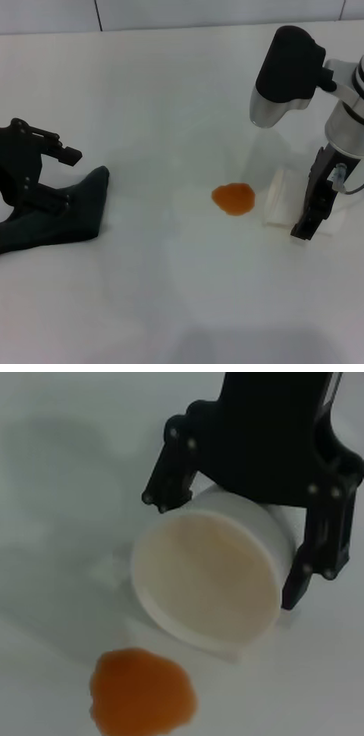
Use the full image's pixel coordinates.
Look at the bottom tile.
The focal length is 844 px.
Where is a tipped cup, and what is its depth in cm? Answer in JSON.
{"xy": [207, 575], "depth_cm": 40.2}
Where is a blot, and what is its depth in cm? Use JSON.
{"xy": [141, 693], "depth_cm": 38.5}
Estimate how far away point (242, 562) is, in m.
0.39
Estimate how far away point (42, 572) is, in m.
0.44
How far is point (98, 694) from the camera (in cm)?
38.3
